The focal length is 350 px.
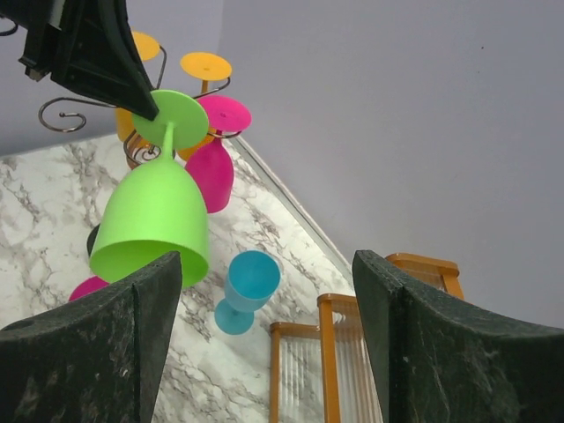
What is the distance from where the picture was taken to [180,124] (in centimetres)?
34.8

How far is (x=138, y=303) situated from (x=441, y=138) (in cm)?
56.3

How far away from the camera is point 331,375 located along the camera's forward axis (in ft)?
1.55

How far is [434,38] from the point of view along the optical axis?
512 millimetres

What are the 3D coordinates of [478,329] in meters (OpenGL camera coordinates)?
(0.036, -0.021, -0.063)

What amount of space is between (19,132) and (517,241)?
0.97 metres

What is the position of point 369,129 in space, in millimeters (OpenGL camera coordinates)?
(162, 156, -651)

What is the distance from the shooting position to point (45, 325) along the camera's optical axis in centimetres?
7.2

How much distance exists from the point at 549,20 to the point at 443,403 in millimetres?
519

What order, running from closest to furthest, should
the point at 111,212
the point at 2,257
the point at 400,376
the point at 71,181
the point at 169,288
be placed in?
1. the point at 400,376
2. the point at 169,288
3. the point at 111,212
4. the point at 2,257
5. the point at 71,181

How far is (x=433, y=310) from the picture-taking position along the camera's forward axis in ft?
0.27

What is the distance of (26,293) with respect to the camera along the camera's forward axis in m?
0.57

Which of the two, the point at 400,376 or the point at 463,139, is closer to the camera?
the point at 400,376

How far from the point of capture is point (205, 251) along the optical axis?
0.825ft

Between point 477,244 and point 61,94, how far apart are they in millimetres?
869

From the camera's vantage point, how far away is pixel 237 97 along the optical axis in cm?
92.1

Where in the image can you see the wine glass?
(154, 221)

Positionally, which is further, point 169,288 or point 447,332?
point 169,288
